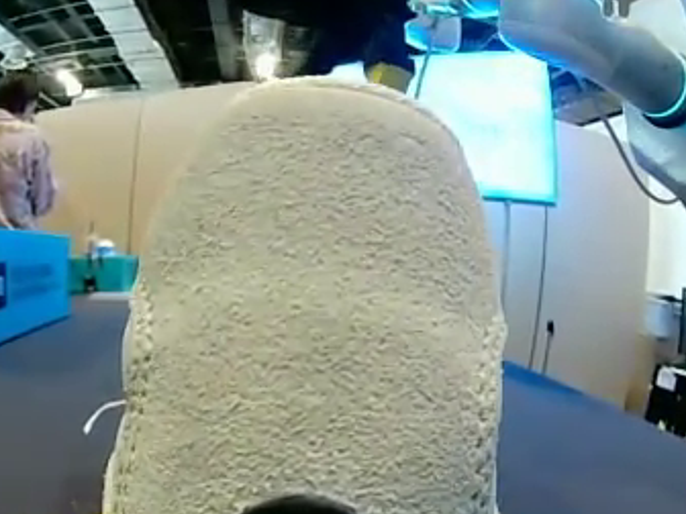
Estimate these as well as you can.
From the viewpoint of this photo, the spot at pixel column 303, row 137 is 2.6 inches away.
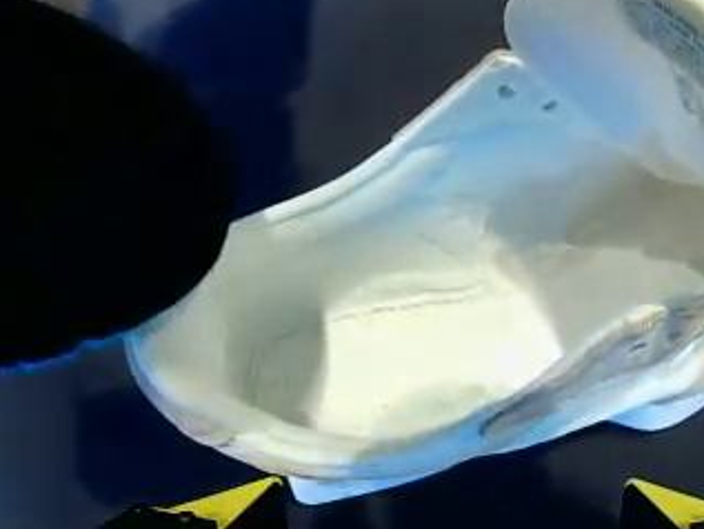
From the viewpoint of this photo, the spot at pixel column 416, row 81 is 10.5 inches away.
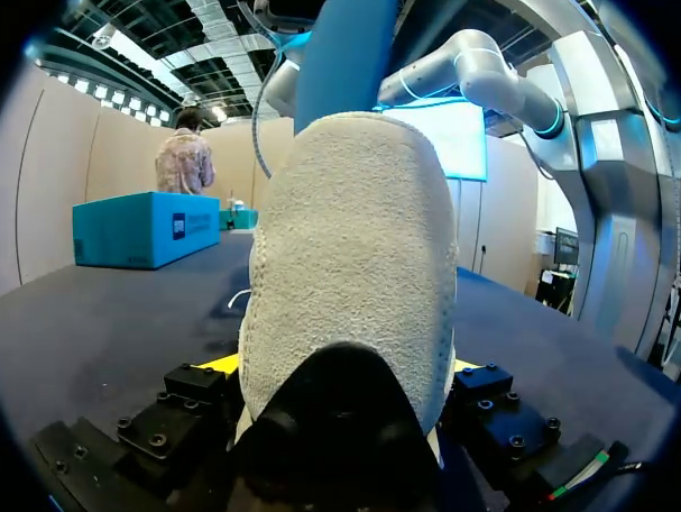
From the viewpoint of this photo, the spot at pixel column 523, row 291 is 87.5 inches away.
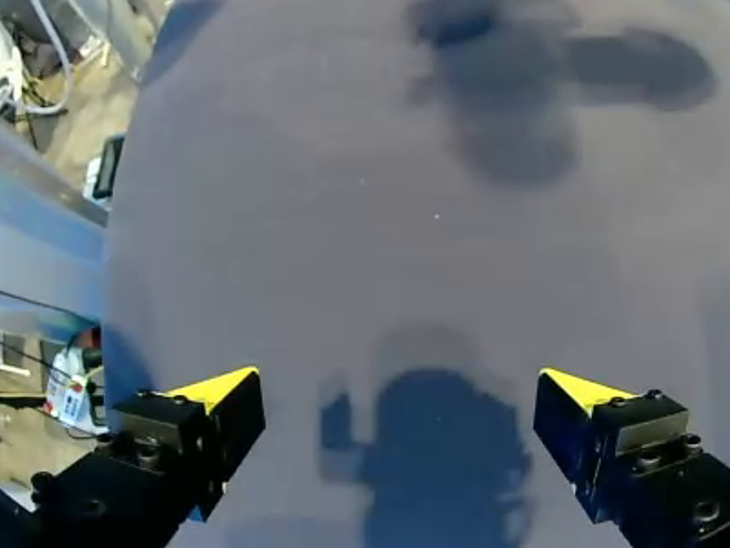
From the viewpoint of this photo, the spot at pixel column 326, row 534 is 8.9 inches away.
